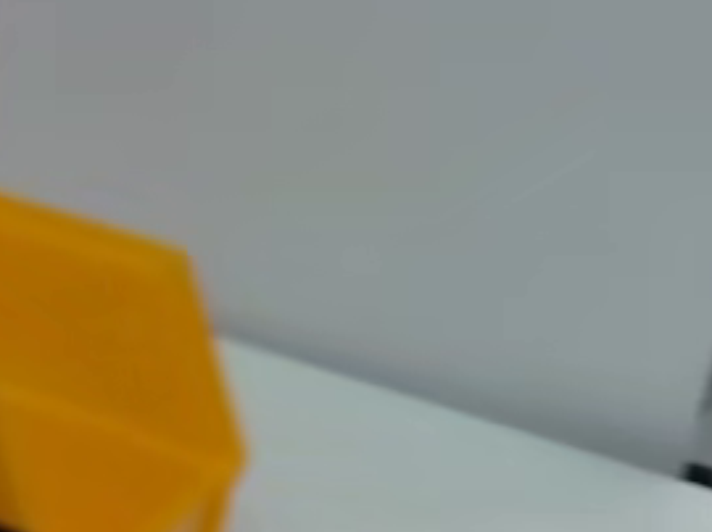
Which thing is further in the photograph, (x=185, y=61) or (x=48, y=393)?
(x=185, y=61)

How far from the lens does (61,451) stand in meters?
0.504

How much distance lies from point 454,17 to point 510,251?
116 mm

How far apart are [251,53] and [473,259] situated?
14.7cm

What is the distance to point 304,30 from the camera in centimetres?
77.0

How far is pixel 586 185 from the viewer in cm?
76.5

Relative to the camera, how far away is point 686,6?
29.09 inches

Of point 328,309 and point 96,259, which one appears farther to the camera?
point 328,309

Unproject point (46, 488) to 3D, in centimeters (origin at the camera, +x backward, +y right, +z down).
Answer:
(-50.7, -9.8, 7.1)

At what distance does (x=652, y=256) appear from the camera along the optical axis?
2.518ft

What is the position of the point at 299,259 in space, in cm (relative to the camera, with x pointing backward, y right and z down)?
(-79.5, -2.8, -0.3)

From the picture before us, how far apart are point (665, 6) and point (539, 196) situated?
0.105 meters

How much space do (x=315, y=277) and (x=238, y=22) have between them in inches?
5.19

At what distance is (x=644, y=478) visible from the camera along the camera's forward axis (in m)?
0.750

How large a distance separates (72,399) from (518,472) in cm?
27.2

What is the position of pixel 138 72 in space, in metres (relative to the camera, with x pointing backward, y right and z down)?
(-0.789, -0.108, -0.096)

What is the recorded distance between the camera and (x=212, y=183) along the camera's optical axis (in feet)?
2.608

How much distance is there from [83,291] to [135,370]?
30 millimetres

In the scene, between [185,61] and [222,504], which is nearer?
[222,504]

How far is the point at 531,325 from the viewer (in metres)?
0.784

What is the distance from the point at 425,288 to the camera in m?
0.788
